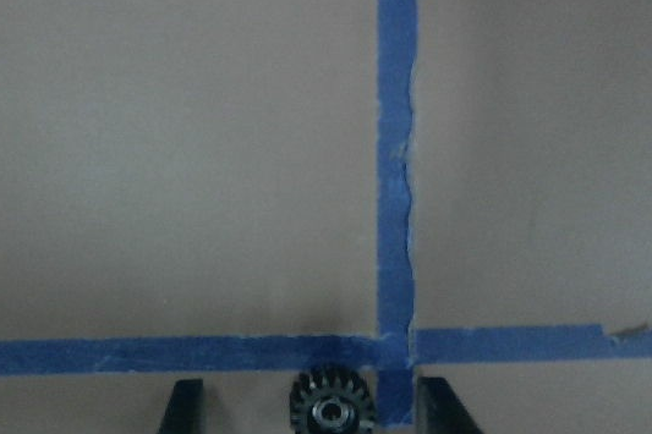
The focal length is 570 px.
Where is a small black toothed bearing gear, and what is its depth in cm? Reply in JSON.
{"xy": [330, 402], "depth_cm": 14.6}
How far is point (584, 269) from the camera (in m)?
0.148
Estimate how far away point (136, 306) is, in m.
0.152
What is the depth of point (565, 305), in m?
0.150
